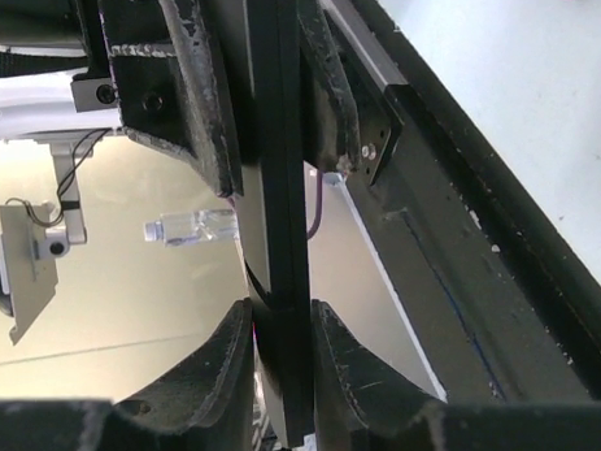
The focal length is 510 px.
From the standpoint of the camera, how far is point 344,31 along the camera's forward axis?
47.4 centimetres

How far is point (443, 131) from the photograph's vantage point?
14.45 inches

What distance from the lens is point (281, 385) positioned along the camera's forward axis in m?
0.126

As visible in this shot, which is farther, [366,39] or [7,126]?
[366,39]

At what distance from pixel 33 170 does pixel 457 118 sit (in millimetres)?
806

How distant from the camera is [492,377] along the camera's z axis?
0.321 m

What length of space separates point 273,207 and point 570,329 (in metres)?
0.233

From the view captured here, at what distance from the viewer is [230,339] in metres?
0.103

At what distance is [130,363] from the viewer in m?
1.590

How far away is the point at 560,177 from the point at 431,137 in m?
0.122

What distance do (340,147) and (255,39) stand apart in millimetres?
23

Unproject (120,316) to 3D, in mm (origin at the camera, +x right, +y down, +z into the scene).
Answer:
(-582, 293, 1612)

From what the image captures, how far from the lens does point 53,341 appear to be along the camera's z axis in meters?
1.534

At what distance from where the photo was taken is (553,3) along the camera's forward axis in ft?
0.861

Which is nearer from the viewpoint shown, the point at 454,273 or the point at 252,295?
the point at 252,295

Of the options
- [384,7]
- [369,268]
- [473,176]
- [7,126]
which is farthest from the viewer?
[369,268]

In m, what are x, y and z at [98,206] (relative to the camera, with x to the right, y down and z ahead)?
(-0.670, -0.064, 1.665)

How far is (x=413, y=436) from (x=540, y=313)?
280mm

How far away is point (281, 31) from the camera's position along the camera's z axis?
0.083 metres

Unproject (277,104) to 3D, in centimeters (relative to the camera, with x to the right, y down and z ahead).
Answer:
(-0.4, -2.1, 9.0)

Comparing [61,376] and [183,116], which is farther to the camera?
[61,376]

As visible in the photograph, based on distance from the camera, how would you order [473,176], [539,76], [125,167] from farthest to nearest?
1. [125,167]
2. [473,176]
3. [539,76]

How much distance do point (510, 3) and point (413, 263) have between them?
19.1 centimetres
